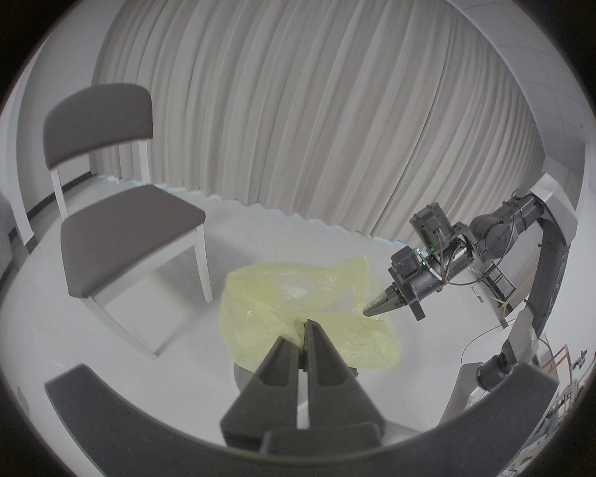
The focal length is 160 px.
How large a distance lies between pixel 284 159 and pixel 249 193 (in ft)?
1.349

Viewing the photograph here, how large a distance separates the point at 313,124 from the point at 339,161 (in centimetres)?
35.5

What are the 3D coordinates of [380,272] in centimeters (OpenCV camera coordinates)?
(65.1, 26.3, 117.9)

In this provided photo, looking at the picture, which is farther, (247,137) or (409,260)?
(247,137)

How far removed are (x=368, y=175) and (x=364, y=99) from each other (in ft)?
1.975

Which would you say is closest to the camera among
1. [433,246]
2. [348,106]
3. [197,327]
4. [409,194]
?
[433,246]

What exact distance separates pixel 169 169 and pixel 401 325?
216.8 centimetres

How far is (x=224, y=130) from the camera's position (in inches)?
41.45

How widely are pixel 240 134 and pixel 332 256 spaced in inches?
46.17

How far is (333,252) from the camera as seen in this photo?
1.226 meters

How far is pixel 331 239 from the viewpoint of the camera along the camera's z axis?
1374mm

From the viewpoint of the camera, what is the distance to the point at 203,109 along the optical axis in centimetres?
94.2

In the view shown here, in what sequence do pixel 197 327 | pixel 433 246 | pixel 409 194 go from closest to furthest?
pixel 433 246, pixel 197 327, pixel 409 194

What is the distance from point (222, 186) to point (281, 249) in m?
0.772

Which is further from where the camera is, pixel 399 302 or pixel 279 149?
pixel 279 149

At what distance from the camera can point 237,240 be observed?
1.042 metres

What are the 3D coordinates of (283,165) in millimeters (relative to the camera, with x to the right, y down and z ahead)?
(-113, -573, 1208)

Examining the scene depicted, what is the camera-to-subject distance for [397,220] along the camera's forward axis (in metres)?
1.448

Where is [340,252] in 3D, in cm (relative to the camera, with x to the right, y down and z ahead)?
(34.0, 10.5, 125.7)

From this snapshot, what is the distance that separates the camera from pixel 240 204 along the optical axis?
4.710ft

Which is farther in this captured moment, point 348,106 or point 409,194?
point 409,194

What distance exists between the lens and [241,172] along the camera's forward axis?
1.226m

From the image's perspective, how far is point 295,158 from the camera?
46.02 inches
